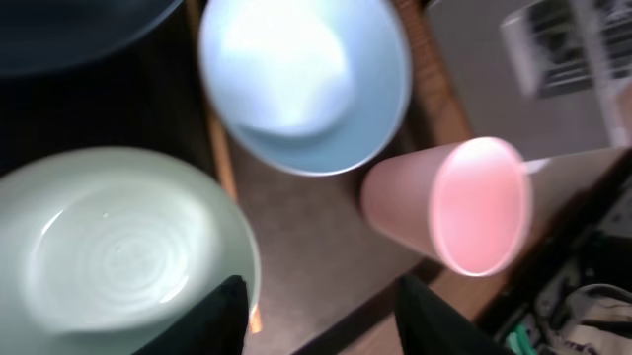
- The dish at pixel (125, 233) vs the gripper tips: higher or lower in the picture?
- higher
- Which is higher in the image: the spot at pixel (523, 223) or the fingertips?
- the spot at pixel (523, 223)
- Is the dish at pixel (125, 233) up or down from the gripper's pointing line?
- down
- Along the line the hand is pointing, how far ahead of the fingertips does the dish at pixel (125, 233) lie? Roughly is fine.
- 71 millimeters
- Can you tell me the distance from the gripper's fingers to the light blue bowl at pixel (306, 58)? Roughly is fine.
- 163 millimeters
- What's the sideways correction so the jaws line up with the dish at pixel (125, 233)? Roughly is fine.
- left 104 millimeters
